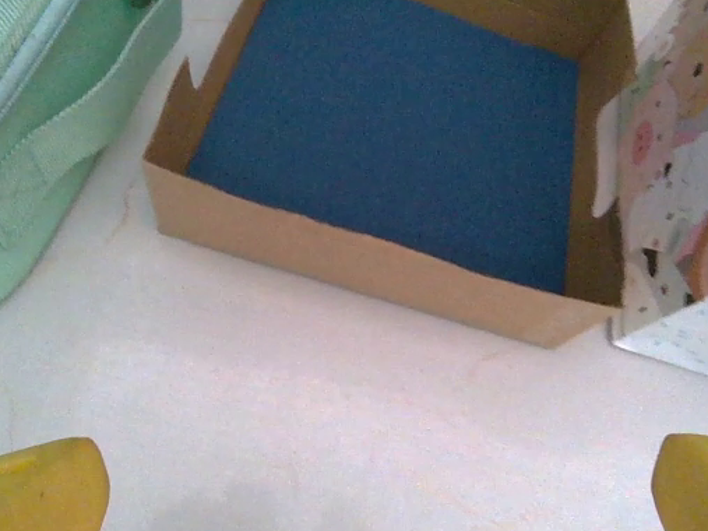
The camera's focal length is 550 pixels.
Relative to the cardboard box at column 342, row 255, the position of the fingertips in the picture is lower.
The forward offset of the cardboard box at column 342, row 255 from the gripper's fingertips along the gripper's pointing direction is 14.1 centimeters.
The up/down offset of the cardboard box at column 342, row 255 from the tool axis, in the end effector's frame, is 2.6 centimeters down.
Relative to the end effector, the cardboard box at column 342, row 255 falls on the left.
